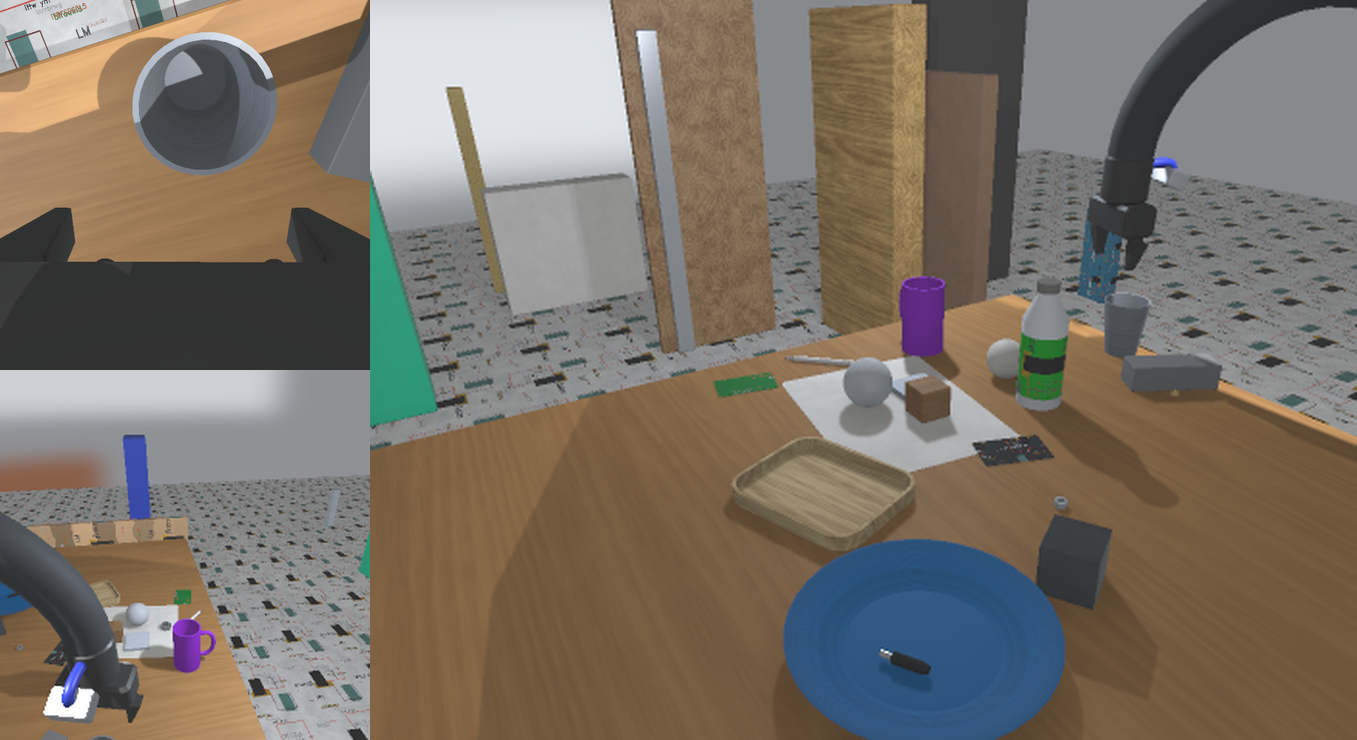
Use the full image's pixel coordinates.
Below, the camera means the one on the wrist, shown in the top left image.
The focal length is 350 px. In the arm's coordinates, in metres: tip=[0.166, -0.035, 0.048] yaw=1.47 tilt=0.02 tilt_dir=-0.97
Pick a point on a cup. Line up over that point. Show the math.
Cup: pixel (204, 103)
Going straight down, the gripper lands at: (178, 144)
Error right in the picture ≈ 0.019 m
Error up in the picture ≈ 0.009 m
Picture right, in the arm's axes = (cos(yaw), sin(yaw)) = (cos(1.47), sin(1.47)) = (0.101, 0.995)
Picture up, in the arm's axes = (-sin(yaw), cos(yaw)) = (-0.995, 0.101)
Move = error right × picture right + error up × picture up = 0.019 × (0.101, 0.995) + 0.009 × (-0.995, 0.101) = (-0.007, 0.020) m
New position = tip + move = (0.166, -0.035) + (-0.007, 0.020) = (0.159, -0.015) m
Length of the move = √((-0.007)² + 0.020²) = 0.021 m
Already lined up (within 0.02 m)? 0.021 ≥ 0.02, so no
